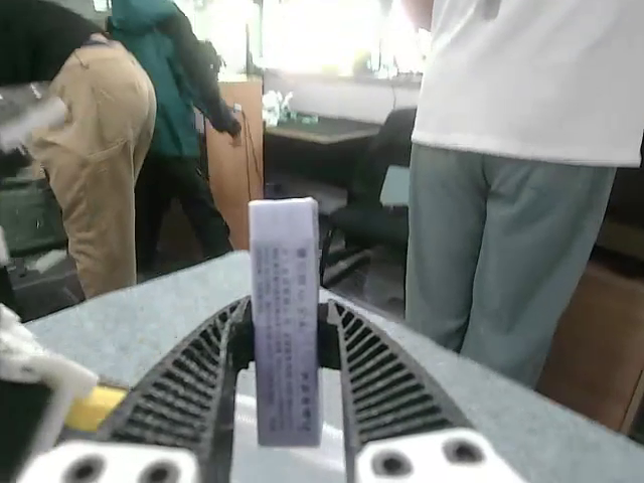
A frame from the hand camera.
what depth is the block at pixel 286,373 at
0.121 meters
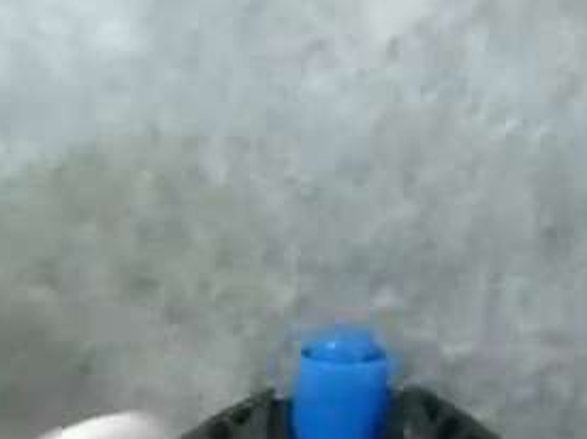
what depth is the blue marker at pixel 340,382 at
0.115 meters
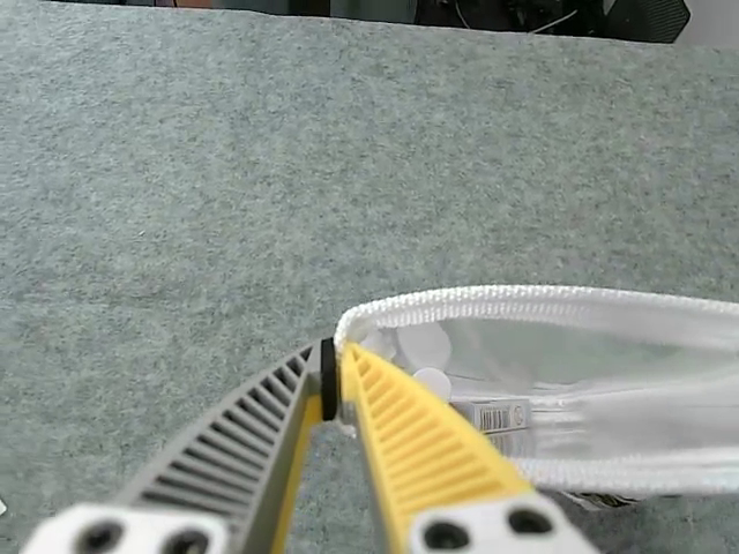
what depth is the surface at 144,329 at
0.300 meters
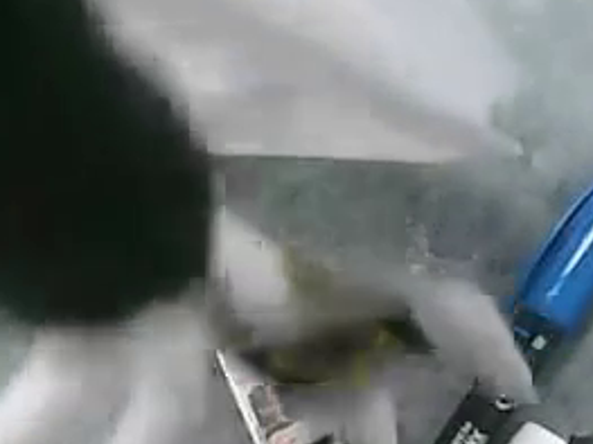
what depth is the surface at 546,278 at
0.212 meters
